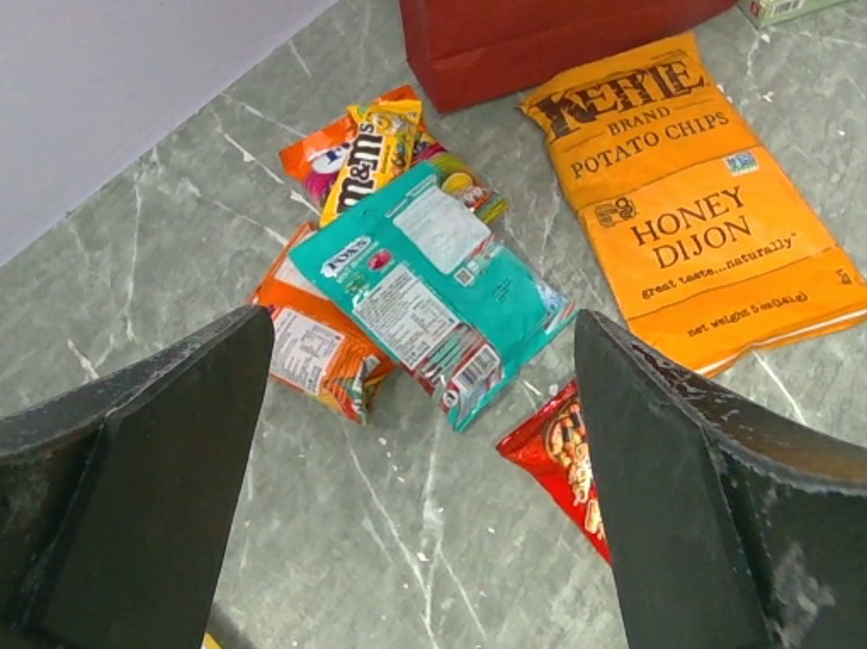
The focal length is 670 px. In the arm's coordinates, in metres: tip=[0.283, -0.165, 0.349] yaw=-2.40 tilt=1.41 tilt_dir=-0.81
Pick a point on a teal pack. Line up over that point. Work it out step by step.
Teal pack: at (420, 274)
Where the gripper would land: (516, 538)
Offset right in the picture: about -0.058 m
Offset up in the picture: about 0.169 m
Picture right, in the arm's axes = (cos(yaw), sin(yaw)) = (cos(-2.40), sin(-2.40)) = (-0.737, -0.675)
Picture up, in the arm's axes = (-sin(yaw), cos(yaw)) = (0.675, -0.737)
Move = offset right * picture right + offset up * picture up = -0.058 * (-0.737, -0.675) + 0.169 * (0.675, -0.737) = (0.157, -0.085) m
Target = tip + move = (0.283, -0.165) + (0.157, -0.085) = (0.440, -0.250) m
Distance to move = sqrt(0.157^2 + (-0.085)^2) = 0.179 m
Lined up before the move (within 0.02 m)? 0.179 >= 0.02, so no
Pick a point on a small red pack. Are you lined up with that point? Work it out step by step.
Small red pack: at (548, 445)
Where the gripper would land: (516, 538)
Offset right in the picture: about 0.024 m
Offset up in the picture: about 0.053 m
Picture right, in the arm's axes = (cos(yaw), sin(yaw)) = (cos(-2.40), sin(-2.40)) = (-0.737, -0.675)
Picture up, in the arm's axes = (-sin(yaw), cos(yaw)) = (0.675, -0.737)
Move = offset right * picture right + offset up * picture up = 0.024 * (-0.737, -0.675) + 0.053 * (0.675, -0.737) = (0.018, -0.055) m
Target = tip + move = (0.283, -0.165) + (0.018, -0.055) = (0.301, -0.220) m
Distance to move = sqrt(0.018^2 + (-0.055)^2) = 0.058 m
Lined up (within 0.02 m)? 0.058 >= 0.02, so no
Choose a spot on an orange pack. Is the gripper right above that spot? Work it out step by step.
Orange pack: at (723, 265)
Where the gripper would land: (516, 538)
Offset right in the picture: about 0.165 m
Offset up in the picture: about 0.186 m
Picture right, in the arm's axes = (cos(yaw), sin(yaw)) = (cos(-2.40), sin(-2.40)) = (-0.737, -0.675)
Picture up, in the arm's axes = (-sin(yaw), cos(yaw)) = (0.675, -0.737)
Move = offset right * picture right + offset up * picture up = 0.165 * (-0.737, -0.675) + 0.186 * (0.675, -0.737) = (0.004, -0.248) m
Target = tip + move = (0.283, -0.165) + (0.004, -0.248) = (0.287, -0.413) m
Distance to move = sqrt(0.004^2 + (-0.248)^2) = 0.248 m
Lined up (within 0.02 m)? 0.248 >= 0.02, so no
